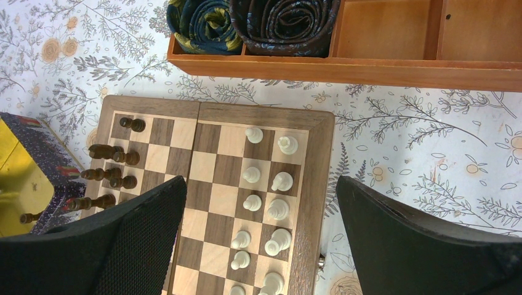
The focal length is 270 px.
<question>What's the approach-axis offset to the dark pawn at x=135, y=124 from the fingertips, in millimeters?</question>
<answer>138</answer>
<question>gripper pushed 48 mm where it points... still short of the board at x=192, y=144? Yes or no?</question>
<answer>yes</answer>
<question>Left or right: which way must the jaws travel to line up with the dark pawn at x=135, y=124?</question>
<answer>left</answer>
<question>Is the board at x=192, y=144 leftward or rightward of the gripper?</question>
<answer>left</answer>
